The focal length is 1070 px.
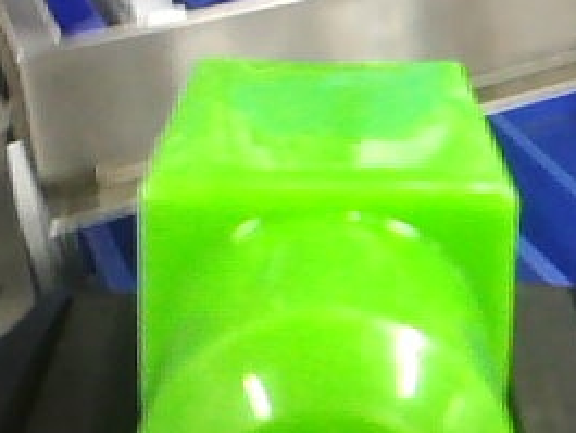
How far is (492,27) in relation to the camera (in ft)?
1.98

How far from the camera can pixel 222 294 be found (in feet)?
0.30

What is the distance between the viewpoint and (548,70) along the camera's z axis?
2.027 ft

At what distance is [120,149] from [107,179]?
22 mm

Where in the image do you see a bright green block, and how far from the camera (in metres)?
[327, 212], 0.097 metres

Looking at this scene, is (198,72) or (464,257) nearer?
(464,257)

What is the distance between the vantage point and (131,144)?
579 millimetres

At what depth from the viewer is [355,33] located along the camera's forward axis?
0.58 m

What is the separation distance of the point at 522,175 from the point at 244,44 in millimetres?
713

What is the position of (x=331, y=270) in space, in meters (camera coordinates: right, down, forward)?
(0.004, 0.005, 0.092)

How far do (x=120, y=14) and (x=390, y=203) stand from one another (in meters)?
0.52

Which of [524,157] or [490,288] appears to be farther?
[524,157]

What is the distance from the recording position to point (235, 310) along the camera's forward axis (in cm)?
9.1

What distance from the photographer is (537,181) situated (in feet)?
3.91

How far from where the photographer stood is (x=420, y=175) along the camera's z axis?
98 mm

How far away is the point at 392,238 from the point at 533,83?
1.771 feet

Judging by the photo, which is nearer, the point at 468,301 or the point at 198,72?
the point at 468,301

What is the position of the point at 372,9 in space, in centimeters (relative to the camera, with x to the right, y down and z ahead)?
(4.5, -11.1, 57.0)
